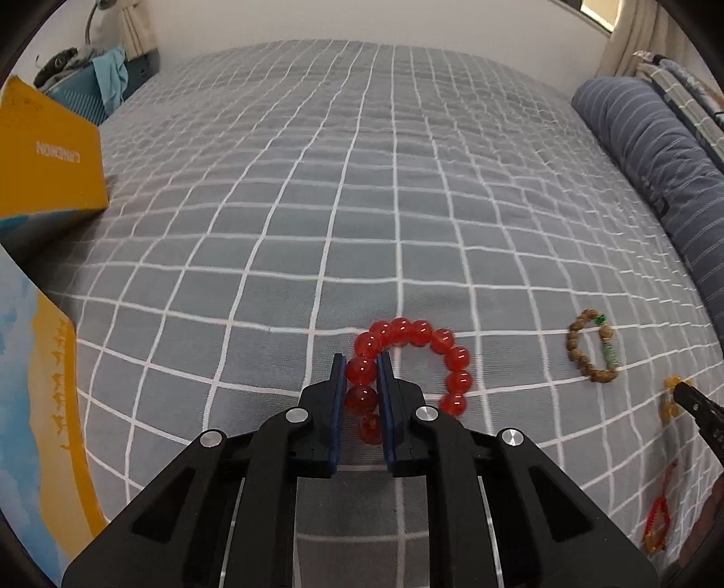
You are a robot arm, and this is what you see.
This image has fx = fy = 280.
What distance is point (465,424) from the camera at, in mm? 124 millimeters
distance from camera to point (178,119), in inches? 14.3 inches
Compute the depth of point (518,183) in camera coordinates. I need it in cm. 27.2 centimeters
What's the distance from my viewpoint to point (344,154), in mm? 267 millimeters
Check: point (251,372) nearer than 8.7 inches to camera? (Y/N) Y
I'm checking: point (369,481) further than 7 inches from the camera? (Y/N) N
